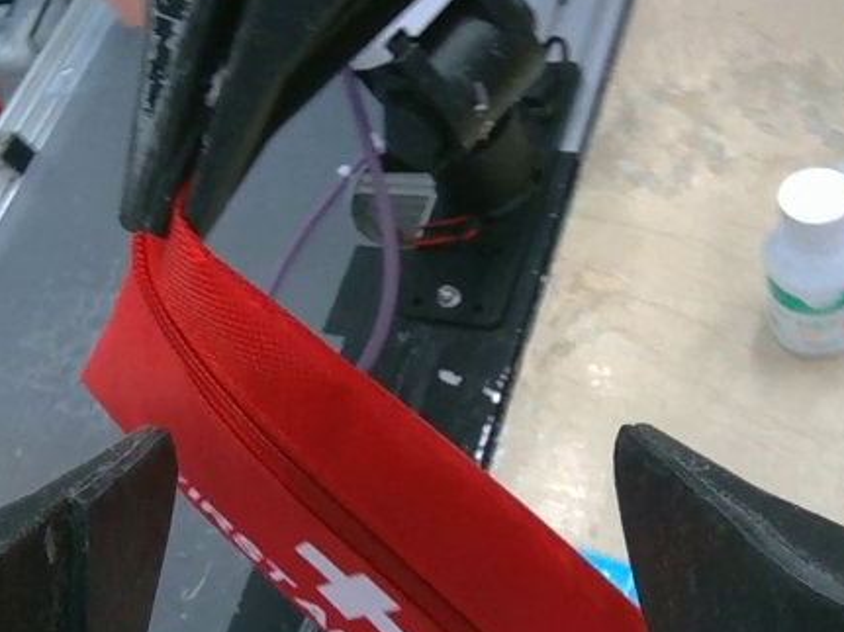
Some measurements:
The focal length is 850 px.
[request] How much space is there between your fingertips and the red pouch? Answer in centimetres. Round it.
[reply] 4 centimetres
[request] Is the white-capped bottle leftward or rightward of the gripper?
[reply] Right
[request] How much more must the gripper move forward for its fingers to be level with the white-capped bottle? Answer in centimetres. Round it.
[reply] 17 centimetres
